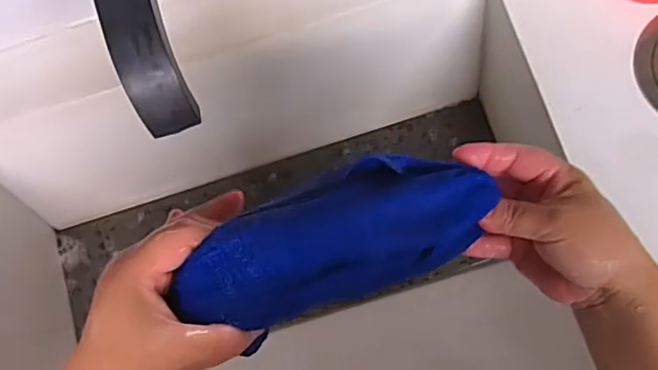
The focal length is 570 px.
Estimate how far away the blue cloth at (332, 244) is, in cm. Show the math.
Edge pixels: (176, 317), (488, 174)
Real size ≈ 18.8 cm
Size in pixels = √((488 - 176)² + (317 - 174)²) = 343 px
Distance = focal length · real size / size in pixels = 570 · 18.8 / 343 = 31.2 cm
